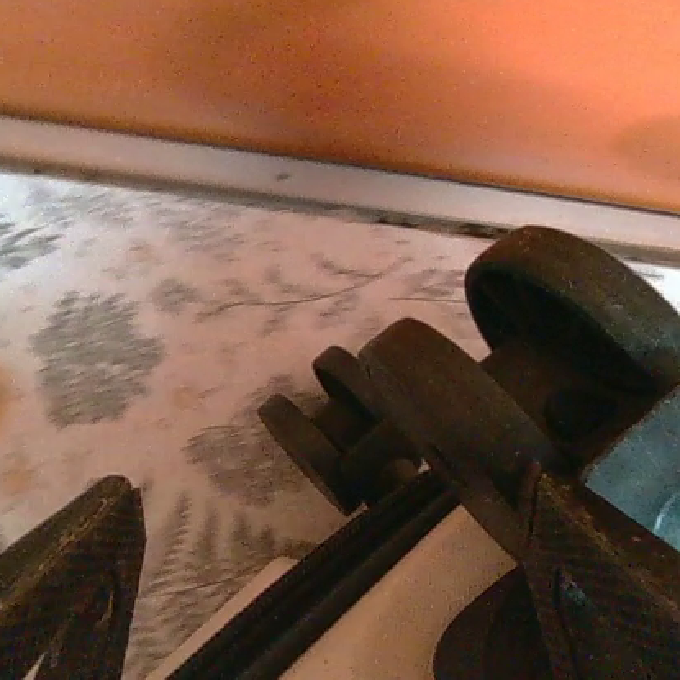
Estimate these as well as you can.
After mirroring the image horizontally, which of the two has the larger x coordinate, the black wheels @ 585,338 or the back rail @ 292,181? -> the back rail
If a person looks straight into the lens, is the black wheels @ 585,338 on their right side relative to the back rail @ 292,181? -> no
